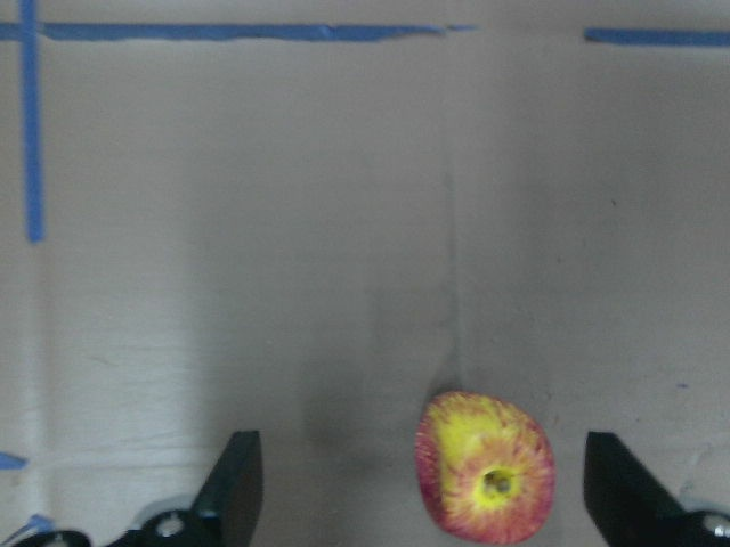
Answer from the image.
From where this photo was taken, how far away is the spot at [65, 516], in millimeters? A rough figure will do. Just the number. 307
Range to the spot at [536, 271], in millimeters? A rough figure will do. Just the number. 329
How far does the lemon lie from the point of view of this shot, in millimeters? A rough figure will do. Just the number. not in view
